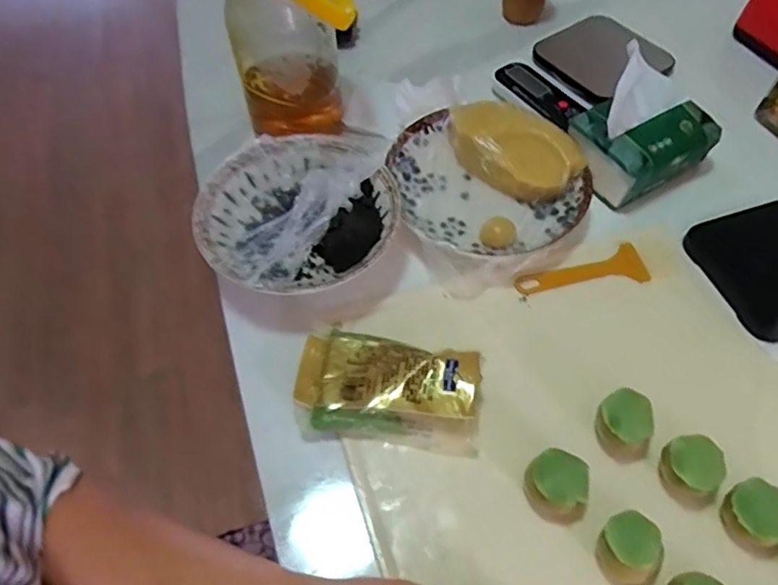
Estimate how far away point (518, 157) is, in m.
0.55
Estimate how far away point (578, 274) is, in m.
0.52
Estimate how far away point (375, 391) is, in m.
0.44
